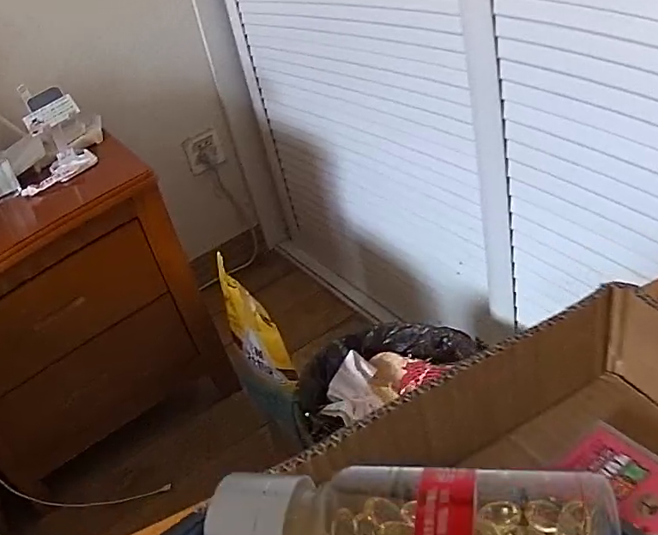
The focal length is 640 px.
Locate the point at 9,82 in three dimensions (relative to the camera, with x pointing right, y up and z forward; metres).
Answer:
(-0.625, 0.380, 1.105)

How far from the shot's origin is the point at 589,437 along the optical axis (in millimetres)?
287

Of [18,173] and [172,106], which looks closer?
[18,173]

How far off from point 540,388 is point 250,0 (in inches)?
41.69

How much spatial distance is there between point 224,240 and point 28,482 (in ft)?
2.398

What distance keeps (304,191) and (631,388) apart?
43.89 inches

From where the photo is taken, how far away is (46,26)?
43.68 inches

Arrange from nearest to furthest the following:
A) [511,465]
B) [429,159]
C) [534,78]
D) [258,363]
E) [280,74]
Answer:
[511,465] → [534,78] → [429,159] → [258,363] → [280,74]

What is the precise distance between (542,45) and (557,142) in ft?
0.352

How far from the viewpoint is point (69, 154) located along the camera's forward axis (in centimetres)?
105.7

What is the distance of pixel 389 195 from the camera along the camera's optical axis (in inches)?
42.17

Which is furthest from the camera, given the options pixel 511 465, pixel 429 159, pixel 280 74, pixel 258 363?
pixel 280 74

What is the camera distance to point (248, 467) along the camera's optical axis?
1057 mm

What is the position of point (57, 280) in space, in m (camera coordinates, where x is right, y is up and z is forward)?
(-0.417, -0.007, 0.921)

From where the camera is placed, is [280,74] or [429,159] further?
[280,74]

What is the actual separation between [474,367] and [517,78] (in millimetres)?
459

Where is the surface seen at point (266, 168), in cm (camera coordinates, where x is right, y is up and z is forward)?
(-14.7, 23.1, 147.1)

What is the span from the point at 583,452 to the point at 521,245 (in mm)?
525

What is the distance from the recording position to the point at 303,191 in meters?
1.388

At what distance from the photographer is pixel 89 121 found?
3.771 ft

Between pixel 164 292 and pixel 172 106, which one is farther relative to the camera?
pixel 172 106

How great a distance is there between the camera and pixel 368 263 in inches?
50.25

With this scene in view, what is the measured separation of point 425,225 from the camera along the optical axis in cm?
101.6
